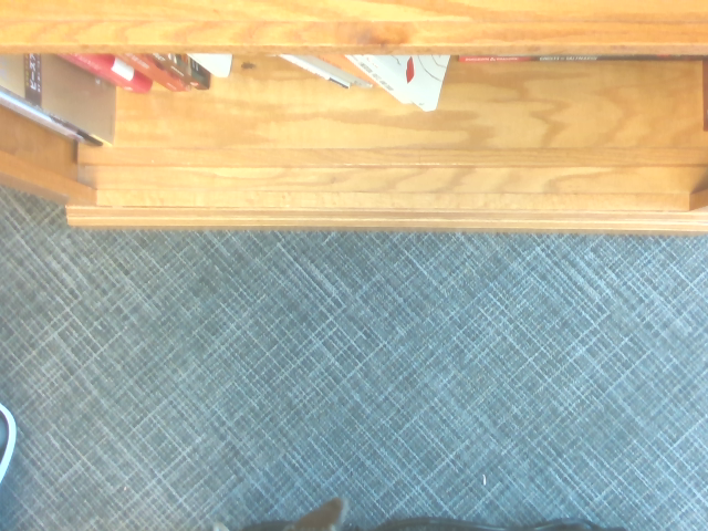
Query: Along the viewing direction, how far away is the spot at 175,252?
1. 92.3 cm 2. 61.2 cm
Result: 1.
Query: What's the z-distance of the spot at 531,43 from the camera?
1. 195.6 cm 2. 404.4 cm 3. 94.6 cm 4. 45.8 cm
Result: 4.
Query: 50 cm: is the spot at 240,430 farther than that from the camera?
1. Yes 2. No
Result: 1.
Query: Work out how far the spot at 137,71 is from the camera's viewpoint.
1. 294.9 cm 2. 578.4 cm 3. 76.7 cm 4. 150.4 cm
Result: 3.
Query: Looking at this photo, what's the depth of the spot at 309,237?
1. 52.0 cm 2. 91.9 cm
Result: 2.
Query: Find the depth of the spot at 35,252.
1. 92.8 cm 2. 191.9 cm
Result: 1.
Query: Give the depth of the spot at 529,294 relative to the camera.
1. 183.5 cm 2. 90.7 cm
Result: 2.
